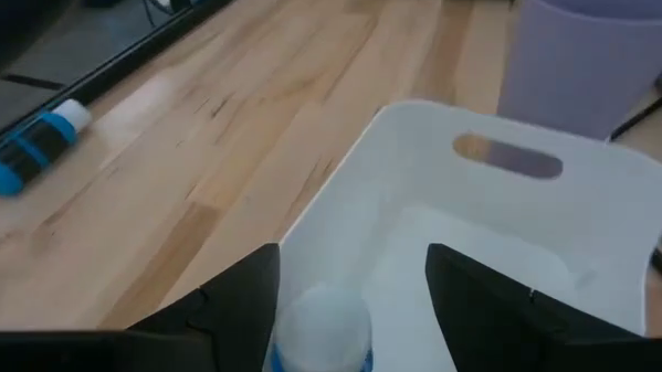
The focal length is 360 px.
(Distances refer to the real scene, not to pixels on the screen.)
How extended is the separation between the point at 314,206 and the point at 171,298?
12.4cm

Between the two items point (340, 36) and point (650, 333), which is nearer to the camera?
point (650, 333)

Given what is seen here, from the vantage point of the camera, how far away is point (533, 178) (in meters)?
0.204

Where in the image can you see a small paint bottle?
(323, 335)

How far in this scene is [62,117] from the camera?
1.040ft

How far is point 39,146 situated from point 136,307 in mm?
185

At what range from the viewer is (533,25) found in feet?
0.592

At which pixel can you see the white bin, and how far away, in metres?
(547, 226), 0.216 metres

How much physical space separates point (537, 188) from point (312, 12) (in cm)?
41.9

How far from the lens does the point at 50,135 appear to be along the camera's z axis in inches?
12.02

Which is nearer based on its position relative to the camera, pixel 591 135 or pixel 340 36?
pixel 591 135

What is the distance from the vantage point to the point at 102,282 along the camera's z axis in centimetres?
23.0

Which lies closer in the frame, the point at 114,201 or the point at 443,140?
the point at 443,140

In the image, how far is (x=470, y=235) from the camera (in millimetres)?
234

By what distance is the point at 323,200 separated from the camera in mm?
167

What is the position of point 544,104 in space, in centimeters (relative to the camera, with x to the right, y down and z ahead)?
(11.6, -4.4, 19.5)

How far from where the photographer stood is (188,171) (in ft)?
0.973

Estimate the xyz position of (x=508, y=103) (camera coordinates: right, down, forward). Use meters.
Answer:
(0.108, -0.050, 0.217)

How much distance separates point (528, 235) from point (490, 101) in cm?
16.0
